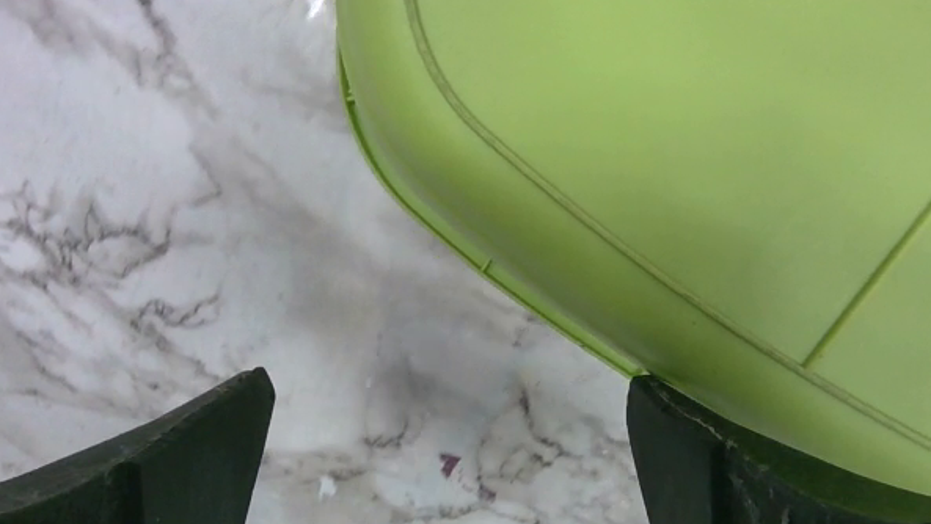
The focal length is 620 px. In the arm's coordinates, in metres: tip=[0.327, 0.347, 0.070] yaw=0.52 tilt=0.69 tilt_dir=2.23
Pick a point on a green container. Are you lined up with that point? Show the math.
Green container: at (690, 140)
Going straight down, the gripper lands at: (472, 340)
Error right in the picture ≈ 0.051 m
Error up in the picture ≈ 0.056 m
Picture right, in the arm's axes = (cos(yaw), sin(yaw)) = (cos(0.52), sin(0.52)) = (0.868, 0.497)
Picture up, in the arm's axes = (-sin(yaw), cos(yaw)) = (-0.497, 0.868)
Move = error right × picture right + error up × picture up = 0.051 × (0.868, 0.497) + 0.056 × (-0.497, 0.868) = (0.016, 0.074) m
Goal = tip + move = (0.327, 0.347) + (0.016, 0.074) = (0.343, 0.421) m
Distance to move = √(0.016² + 0.074²) = 0.076 m
Lined up (within 0.02 m)? 0.076 ≥ 0.02, so no
